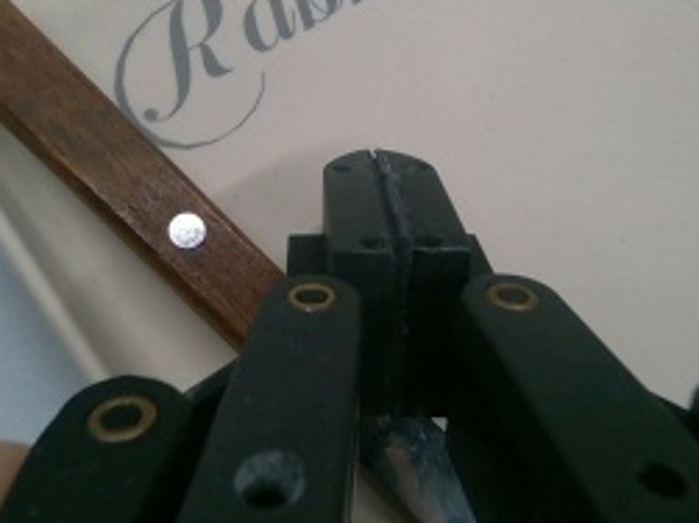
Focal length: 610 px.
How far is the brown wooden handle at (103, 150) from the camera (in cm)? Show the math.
True size ≈ 1.5 cm
Endpoints: (71, 184), (129, 124)
Size in the image = √((129 - 71)² + (184 - 124)²) = 83 px
Depth = focal length · true size / size in the image = 610 · 1.5 / 83 = 11.0 cm
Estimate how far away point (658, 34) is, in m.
0.146
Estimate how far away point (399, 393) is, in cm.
8.2
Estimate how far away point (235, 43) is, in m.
0.125
